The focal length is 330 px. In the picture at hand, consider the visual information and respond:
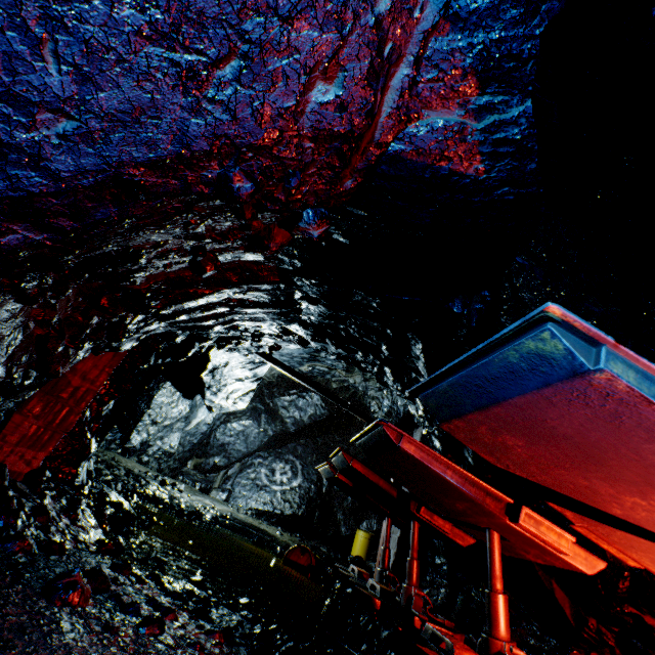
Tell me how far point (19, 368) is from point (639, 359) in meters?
4.57

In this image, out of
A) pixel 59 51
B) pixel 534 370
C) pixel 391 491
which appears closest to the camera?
pixel 59 51

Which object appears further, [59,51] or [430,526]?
[430,526]

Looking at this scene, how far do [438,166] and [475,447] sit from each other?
96.2 inches

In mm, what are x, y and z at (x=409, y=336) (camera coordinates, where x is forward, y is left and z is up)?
(4391, -1105, -117)

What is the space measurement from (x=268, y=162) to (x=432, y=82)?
97cm

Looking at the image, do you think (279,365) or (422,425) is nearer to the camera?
(422,425)

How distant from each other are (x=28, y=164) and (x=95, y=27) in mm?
613

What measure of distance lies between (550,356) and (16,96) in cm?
275

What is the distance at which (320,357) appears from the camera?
1168cm

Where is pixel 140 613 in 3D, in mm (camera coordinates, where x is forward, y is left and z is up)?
(2359, 1346, -2061)

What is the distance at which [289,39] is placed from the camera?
4.59 feet

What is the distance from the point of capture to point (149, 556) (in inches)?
164

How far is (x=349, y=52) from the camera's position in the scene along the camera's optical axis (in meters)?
1.51

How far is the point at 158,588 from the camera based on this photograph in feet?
10.2

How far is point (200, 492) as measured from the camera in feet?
40.6

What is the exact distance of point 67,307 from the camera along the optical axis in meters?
3.01

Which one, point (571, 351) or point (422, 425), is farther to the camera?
point (422, 425)

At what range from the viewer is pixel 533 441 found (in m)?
2.46

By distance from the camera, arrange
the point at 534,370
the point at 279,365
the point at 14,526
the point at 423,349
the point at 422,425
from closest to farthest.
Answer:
the point at 534,370 → the point at 14,526 → the point at 423,349 → the point at 422,425 → the point at 279,365

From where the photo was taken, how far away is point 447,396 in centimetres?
280

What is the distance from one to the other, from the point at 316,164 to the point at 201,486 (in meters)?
14.1

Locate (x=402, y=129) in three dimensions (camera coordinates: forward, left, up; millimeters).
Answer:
(1896, -435, 1146)
